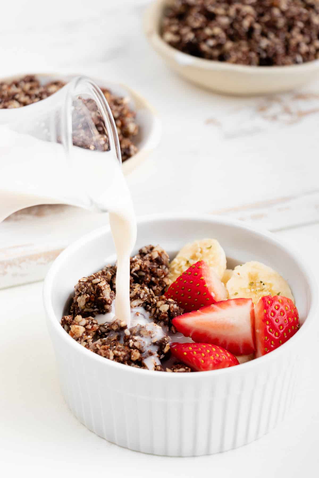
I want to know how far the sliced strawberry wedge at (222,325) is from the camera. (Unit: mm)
402 mm
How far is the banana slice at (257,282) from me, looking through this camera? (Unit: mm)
433 mm
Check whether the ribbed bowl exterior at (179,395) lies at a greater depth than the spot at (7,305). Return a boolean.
False
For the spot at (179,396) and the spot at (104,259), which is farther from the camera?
The spot at (104,259)
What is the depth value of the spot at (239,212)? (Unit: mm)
538 mm
